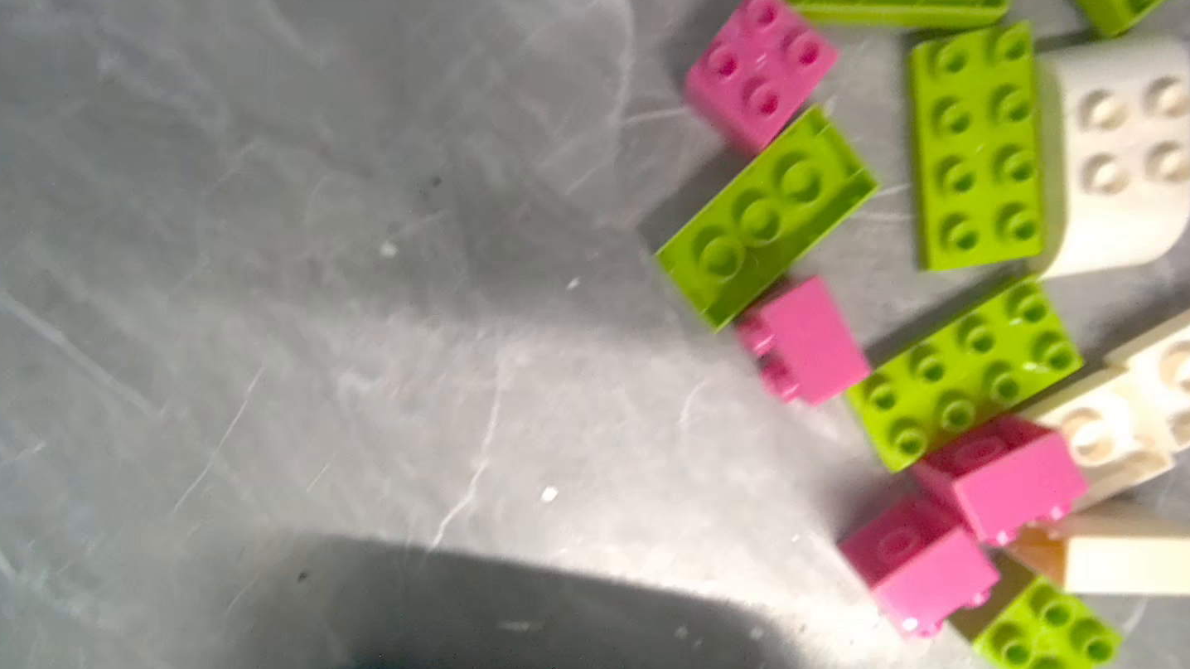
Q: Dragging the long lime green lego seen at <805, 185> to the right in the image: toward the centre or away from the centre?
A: away from the centre
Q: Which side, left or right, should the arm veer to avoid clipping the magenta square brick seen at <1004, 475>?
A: left
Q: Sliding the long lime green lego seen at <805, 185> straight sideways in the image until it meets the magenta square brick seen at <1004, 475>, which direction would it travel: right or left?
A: right
